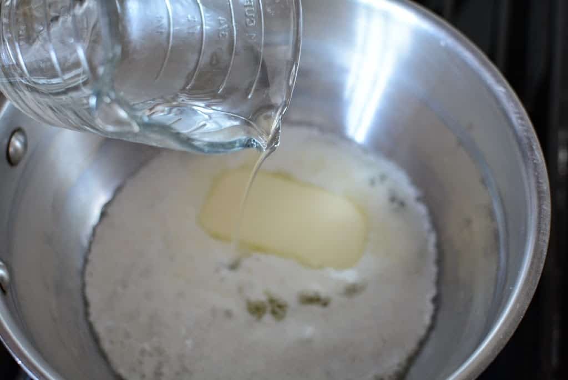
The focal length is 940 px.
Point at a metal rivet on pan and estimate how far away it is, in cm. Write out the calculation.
Location: (16, 146)
Edge pixels: (13, 165), (21, 128)
Apparent span = sqrt((21 - 13)**2 + (165 - 128)**2) = 38 px
Physical span ~ 1.4 cm
Distance = focal length * physical span / apparent span = 940 * 1.4 / 38 = 34.6 cm
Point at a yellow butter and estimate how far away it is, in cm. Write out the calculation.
Location: (286, 219)
Edge pixels: (207, 196), (365, 241)
Apparent span = sqrt((365 - 207)**2 + (241 - 196)**2) = 164 px
Physical span ~ 6.9 cm
Distance = focal length * physical span / apparent span = 940 * 6.9 / 164 = 39.5 cm
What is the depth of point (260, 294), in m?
0.373
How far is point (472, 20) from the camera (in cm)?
41.7
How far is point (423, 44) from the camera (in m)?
0.379
